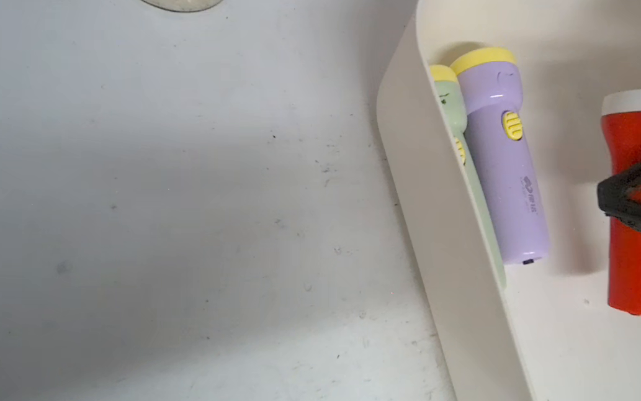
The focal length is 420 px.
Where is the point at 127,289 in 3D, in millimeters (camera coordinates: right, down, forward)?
(-80, 36, 200)

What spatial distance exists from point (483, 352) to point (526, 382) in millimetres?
26

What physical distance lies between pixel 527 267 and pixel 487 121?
3.63 inches

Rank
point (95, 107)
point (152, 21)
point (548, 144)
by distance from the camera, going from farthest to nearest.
point (548, 144) → point (152, 21) → point (95, 107)

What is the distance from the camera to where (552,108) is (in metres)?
0.294

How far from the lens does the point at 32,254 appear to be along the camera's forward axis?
0.645 feet

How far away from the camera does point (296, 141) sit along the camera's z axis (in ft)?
0.789

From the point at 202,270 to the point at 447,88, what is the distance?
0.487 feet

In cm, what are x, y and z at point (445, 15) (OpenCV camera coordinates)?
(7.3, -9.9, 22.9)

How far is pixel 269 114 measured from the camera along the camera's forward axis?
241 millimetres

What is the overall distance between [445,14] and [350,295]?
0.156 metres

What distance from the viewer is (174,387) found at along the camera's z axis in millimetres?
192

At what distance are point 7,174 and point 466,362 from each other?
0.701ft

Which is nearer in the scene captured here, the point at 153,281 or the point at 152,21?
the point at 153,281

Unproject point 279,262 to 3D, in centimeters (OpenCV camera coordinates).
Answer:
(-1.8, 2.9, 21.8)

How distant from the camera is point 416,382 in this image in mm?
214

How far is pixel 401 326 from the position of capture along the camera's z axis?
0.726ft

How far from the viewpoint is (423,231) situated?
0.206 m

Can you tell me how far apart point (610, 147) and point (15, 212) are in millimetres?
295

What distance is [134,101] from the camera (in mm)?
226

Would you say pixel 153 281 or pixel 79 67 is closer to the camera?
pixel 153 281

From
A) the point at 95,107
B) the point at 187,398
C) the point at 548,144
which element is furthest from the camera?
the point at 548,144
